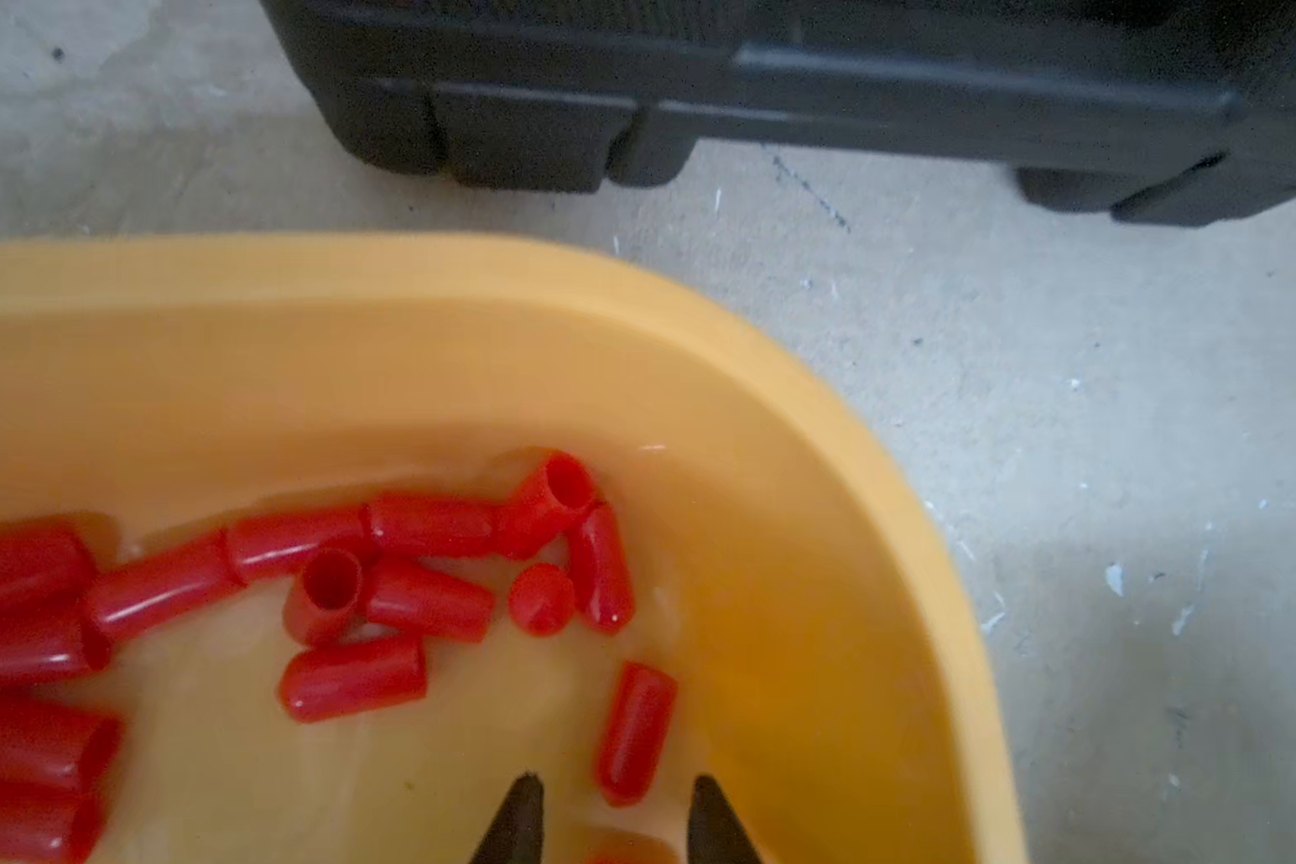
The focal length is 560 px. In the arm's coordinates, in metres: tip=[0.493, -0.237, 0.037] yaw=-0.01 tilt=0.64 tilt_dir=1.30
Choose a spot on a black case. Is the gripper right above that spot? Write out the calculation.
Black case: pixel (1159, 110)
Where the gripper would land: (612, 795)
Gap right in the picture ≈ 0.097 m
Gap up in the picture ≈ 0.117 m
Picture right, in the arm's axes = (cos(yaw), sin(yaw)) = (cos(-0.01), sin(-0.01)) = (1.000, -0.010)
Picture up, in the arm's axes = (-sin(yaw), cos(yaw)) = (0.010, 1.000)
Move = gap right × picture right + gap up × picture up = 0.097 × (1.000, -0.010) + 0.117 × (0.010, 1.000) = (0.098, 0.116) m
Target = tip + move = (0.493, -0.237) + (0.098, 0.116) = (0.591, -0.121) m
Length of the move = √(0.098² + 0.116²) = 0.152 m
Lined up (within 0.02 m)? 0.152 ≥ 0.02, so no
